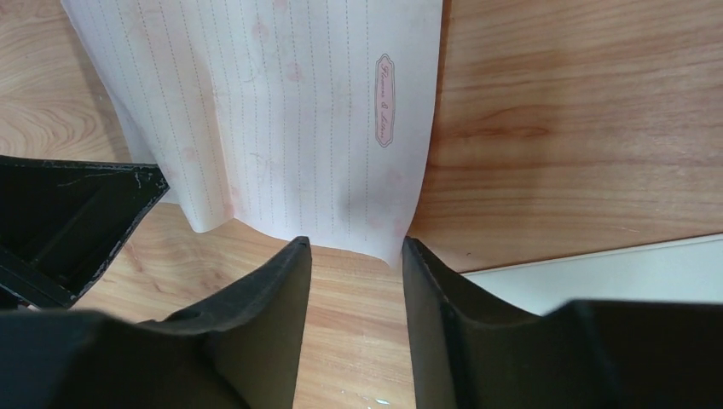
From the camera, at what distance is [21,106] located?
262 mm

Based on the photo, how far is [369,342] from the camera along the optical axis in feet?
0.635

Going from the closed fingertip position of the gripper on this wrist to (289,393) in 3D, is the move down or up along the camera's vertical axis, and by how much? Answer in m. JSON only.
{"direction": "down", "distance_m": 0.039}

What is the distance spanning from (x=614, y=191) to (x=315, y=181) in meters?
0.113

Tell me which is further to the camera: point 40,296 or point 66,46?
point 66,46

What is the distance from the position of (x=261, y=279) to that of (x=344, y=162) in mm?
72

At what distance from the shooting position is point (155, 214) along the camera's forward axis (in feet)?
0.781

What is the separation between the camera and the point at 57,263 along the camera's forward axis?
0.511 feet

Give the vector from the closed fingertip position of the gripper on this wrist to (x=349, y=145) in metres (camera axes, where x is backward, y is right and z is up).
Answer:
(-0.002, 0.003, 0.042)

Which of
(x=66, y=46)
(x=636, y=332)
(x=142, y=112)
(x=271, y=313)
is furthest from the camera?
(x=66, y=46)

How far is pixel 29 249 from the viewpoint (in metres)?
0.148

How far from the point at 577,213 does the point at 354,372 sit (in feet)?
0.488

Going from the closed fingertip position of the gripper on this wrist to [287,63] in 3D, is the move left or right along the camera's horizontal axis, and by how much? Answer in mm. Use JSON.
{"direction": "left", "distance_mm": 23}

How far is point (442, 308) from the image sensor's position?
3.15 inches

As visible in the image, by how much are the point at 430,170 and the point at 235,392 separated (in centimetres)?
10.1

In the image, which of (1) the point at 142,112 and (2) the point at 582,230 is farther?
(1) the point at 142,112

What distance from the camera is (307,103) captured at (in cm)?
15.3

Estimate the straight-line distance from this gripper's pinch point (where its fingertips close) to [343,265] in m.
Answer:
0.033

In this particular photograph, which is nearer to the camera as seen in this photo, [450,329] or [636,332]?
[636,332]

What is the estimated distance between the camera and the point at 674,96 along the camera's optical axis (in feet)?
0.326

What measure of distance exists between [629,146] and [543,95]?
29 mm

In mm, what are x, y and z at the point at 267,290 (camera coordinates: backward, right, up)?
(-90, -22, -22)

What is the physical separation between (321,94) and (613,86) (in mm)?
99

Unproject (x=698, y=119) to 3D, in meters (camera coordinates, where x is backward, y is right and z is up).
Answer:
(-0.099, 0.093, 0.023)

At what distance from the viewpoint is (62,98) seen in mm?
233

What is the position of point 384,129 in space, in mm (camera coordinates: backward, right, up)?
(-142, 10, 28)

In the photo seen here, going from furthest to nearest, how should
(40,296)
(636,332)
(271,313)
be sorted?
(40,296), (271,313), (636,332)
